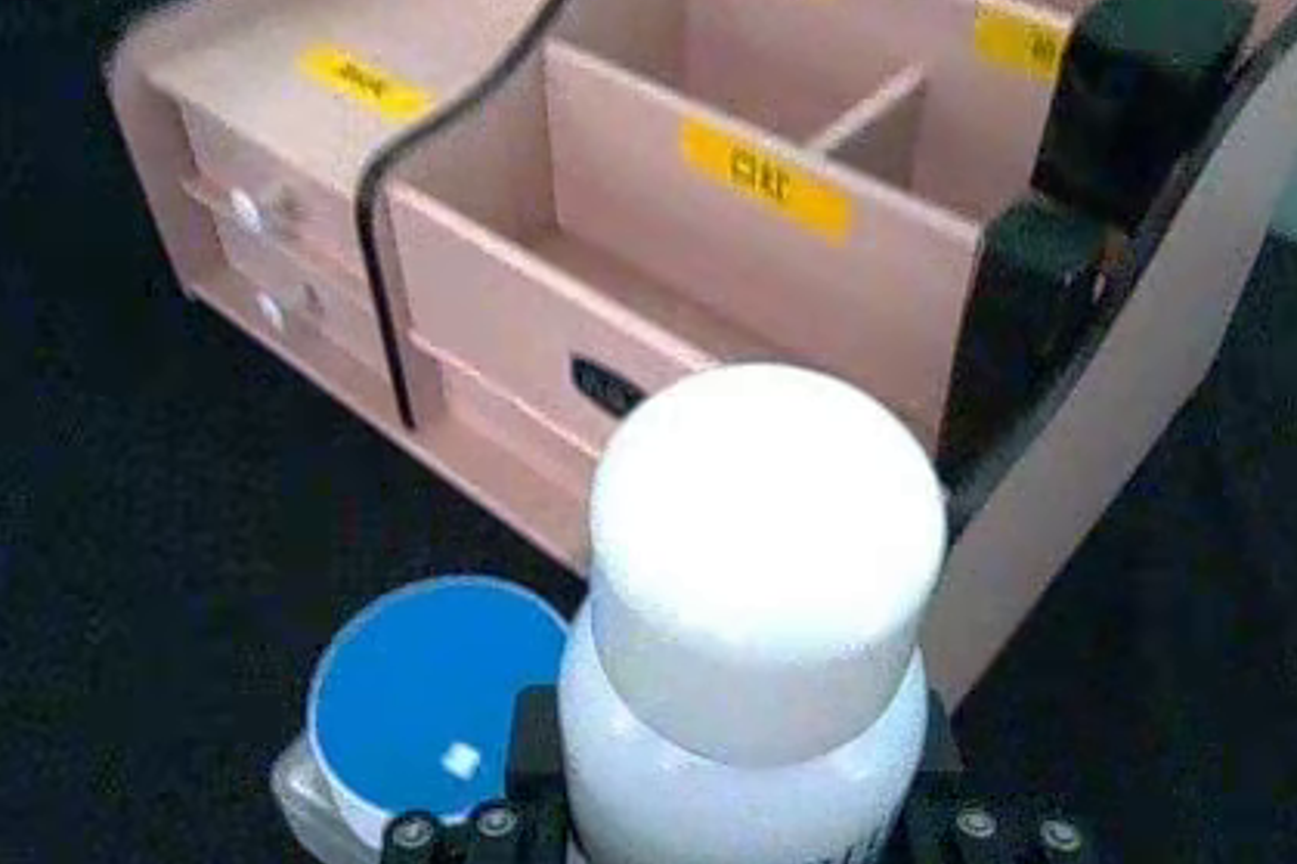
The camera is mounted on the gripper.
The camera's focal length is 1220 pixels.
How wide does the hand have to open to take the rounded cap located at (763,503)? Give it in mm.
31 mm

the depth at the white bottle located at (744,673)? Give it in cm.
10.7 cm

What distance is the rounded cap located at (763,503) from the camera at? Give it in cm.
11.1 cm

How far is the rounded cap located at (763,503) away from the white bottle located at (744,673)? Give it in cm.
1.5 cm

